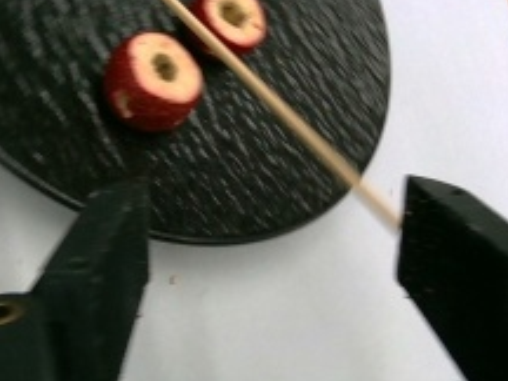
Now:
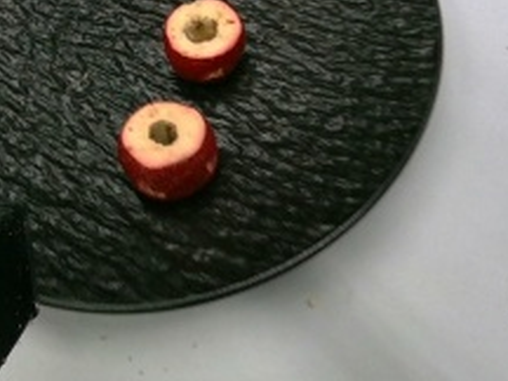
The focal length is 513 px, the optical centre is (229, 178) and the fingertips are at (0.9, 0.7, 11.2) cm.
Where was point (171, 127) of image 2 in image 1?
[169, 68]
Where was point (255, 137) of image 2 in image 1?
[213, 125]
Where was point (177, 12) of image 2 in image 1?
out of view
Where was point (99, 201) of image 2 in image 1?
[63, 80]
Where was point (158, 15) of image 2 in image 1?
out of view
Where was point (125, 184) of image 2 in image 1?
[93, 84]
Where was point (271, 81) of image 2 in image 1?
[249, 94]
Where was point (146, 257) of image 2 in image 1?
[81, 155]
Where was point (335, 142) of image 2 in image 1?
[268, 172]
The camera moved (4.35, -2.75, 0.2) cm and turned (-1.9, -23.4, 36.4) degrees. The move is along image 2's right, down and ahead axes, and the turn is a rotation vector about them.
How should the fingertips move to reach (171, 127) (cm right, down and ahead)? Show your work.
Match in image 1: (169, 68)
Lens distortion: small
Corrected for the turn = (169, 68) rotated by (1.9, 23.4, -36.4) degrees = (307, 42)
Disparity in x = 307 - 171 = 136 px
Pixels from centre = 307 - 229 = 78 px
Depth = (focal length × move right - pixels from centre × move ahead) / disparity = (513 × 4.35 - 78 × 0.2) / 136 = (2231.55 - 15.6) / 136 = 2215.95 / 136 = 16.3 cm
Right of the camera = (x - centre x) × depth / focal length = (171 - 229) × 16.3 / 513 = -1.8 cm
Down from the camera = (y - centre y) × depth / focal length = (127 - 178) × 16.3 / 513 = -1.6 cm
From the fingertips = (right, down, depth) - fingertips = (-1.8, -1.6, 16.3) - (0.9, 0.7, 11.2) = (-2.7, -2.3, 5.1) cm
Would the fingertips close on that exact spot? no
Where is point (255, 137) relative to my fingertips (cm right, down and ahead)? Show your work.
Match in image 1: (213, 125)
Lens distortion: small
Corrected for the turn = (213, 125) rotated by (1.9, 23.4, -36.4) degrees = (380, 58)
Disparity in x = 380 - 255 = 125 px
Pixels from centre = 380 - 229 = 151 px
Depth = (focal length × move right - pixels from centre × move ahead) / disparity = (513 × 4.35 - 151 × 0.2) / 125 = (2231.55 - 30.2) / 125 = 2201.35 / 125 = 17.6 cm
Right of the camera = (x - centre x) × depth / focal length = (255 - 229) × 17.6 / 513 = 0.9 cm
Down from the camera = (y - centre y) × depth / focal length = (137 - 178) × 17.6 / 513 = -1.4 cm
From the fingertips = (right, down, depth) - fingertips = (0.9, -1.4, 17.6) - (0.9, 0.7, 11.2) = (0.0, -2.1, 6.4) cm
Would the fingertips close on that exact spot? no
